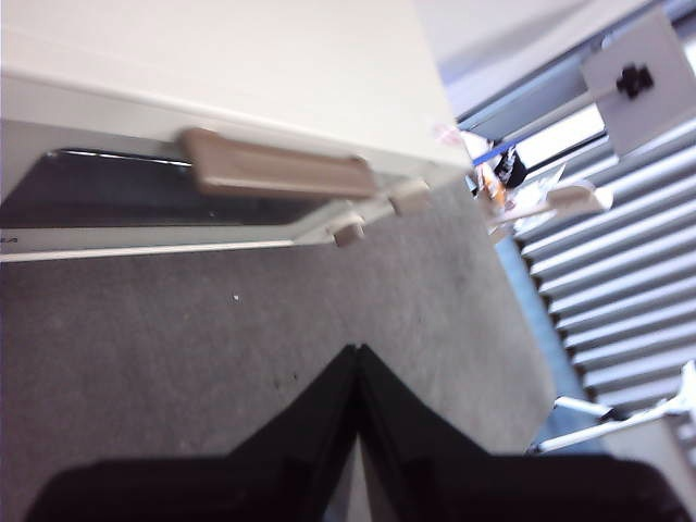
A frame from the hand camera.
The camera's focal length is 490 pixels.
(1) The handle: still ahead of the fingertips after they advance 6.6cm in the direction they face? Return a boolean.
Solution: True
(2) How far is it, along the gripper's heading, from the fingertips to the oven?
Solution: Approximately 14.2cm.
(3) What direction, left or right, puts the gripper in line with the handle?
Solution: Left, I think.
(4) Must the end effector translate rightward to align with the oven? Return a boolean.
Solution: False
